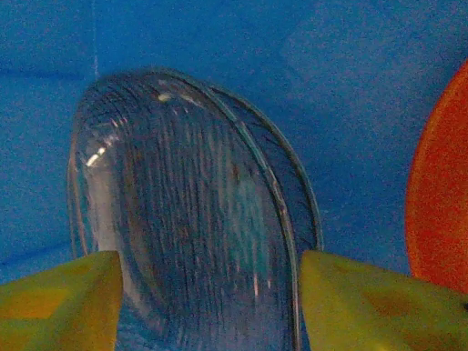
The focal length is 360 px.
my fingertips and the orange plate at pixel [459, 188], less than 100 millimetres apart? Yes
